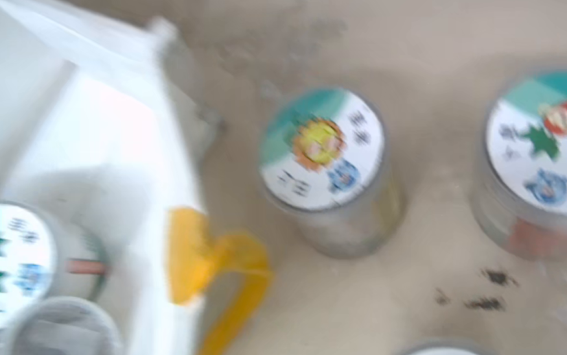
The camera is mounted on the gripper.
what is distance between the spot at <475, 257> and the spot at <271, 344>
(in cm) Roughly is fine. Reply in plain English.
Roughly 15 cm.
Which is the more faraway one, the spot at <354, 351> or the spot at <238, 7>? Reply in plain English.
Probably the spot at <238, 7>.
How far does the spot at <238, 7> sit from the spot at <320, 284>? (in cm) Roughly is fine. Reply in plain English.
I get 28 cm.
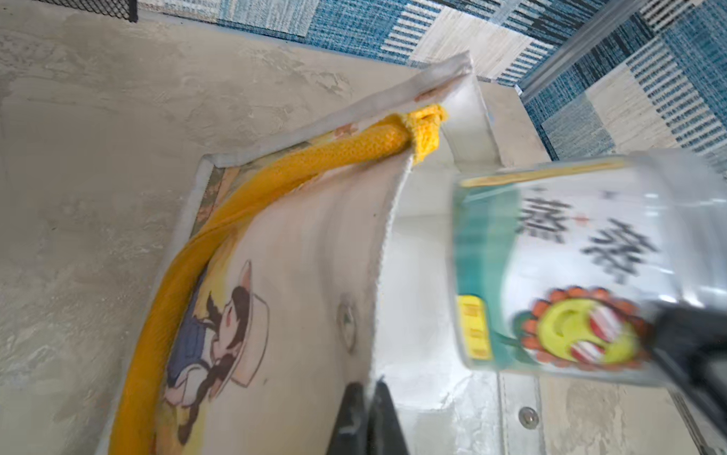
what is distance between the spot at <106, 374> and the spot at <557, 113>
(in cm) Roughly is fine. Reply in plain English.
Roughly 86 cm.
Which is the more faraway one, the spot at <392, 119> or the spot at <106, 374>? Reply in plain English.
Probably the spot at <106, 374>.
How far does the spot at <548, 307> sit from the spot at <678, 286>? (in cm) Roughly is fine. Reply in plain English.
I get 4 cm.
